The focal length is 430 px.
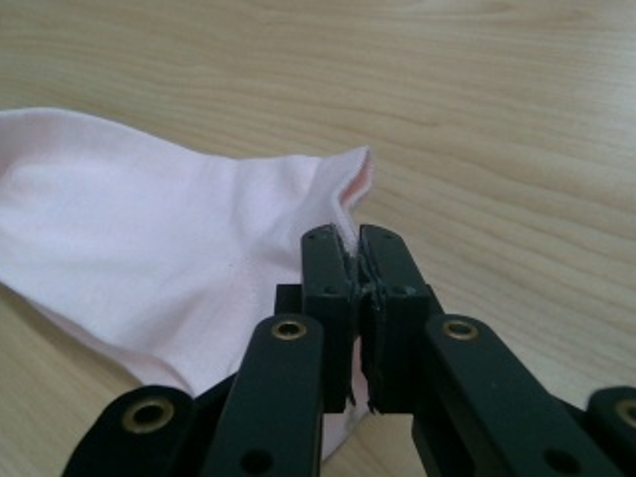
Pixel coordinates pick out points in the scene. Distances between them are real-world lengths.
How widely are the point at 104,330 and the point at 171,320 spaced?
2.3 centimetres

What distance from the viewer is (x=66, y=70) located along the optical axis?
0.297m

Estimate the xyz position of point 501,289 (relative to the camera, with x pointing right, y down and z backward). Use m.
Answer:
(0.064, 0.018, -0.152)

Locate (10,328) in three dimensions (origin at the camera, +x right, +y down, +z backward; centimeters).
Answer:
(-13.5, 4.0, -18.8)

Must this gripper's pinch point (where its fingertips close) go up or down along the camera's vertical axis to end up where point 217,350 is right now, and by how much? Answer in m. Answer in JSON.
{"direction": "down", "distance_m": 0.029}

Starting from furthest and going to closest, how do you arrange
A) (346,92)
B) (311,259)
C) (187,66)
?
(187,66) → (346,92) → (311,259)

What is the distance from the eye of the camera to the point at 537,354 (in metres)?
0.138

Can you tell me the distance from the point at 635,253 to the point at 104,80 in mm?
301

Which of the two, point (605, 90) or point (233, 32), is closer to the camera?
point (605, 90)

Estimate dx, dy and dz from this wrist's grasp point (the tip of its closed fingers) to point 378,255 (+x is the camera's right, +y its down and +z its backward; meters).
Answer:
(0.005, -0.003, 0.024)

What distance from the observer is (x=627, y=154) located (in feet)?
0.558

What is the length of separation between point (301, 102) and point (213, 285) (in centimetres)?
12.5

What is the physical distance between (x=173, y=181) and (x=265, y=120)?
67mm

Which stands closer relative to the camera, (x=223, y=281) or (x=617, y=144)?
(x=223, y=281)

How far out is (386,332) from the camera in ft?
0.248

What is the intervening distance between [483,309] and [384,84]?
127 millimetres

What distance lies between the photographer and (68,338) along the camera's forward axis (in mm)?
178

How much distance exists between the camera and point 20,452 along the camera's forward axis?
15.7cm

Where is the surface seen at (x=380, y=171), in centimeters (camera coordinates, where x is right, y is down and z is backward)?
(2.7, -2.9, -19.1)

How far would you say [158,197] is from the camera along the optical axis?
0.176 meters

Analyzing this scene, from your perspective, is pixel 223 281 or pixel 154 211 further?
pixel 154 211

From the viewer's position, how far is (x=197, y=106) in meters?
0.244

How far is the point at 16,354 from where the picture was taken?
180 mm

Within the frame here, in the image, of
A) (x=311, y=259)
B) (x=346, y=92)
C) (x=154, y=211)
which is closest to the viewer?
(x=311, y=259)

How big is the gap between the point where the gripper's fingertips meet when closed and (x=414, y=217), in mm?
71

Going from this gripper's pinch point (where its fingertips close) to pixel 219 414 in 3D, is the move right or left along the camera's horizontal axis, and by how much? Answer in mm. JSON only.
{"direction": "left", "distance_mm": 22}

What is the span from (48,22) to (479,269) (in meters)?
0.382
